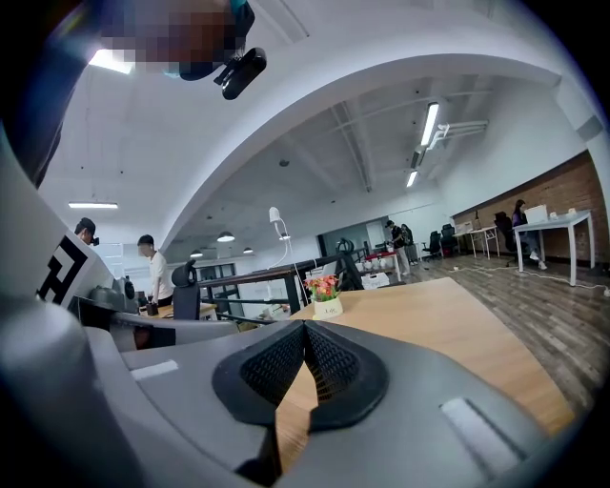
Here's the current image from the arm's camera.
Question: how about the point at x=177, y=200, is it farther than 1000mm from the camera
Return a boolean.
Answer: true

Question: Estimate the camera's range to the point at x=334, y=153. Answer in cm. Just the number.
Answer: 320.6

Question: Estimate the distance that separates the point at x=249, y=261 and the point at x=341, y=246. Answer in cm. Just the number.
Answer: 412.7

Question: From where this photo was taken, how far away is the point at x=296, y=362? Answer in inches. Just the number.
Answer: 3.3

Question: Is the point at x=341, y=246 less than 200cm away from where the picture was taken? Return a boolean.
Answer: true

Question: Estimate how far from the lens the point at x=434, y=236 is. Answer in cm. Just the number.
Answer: 380.2

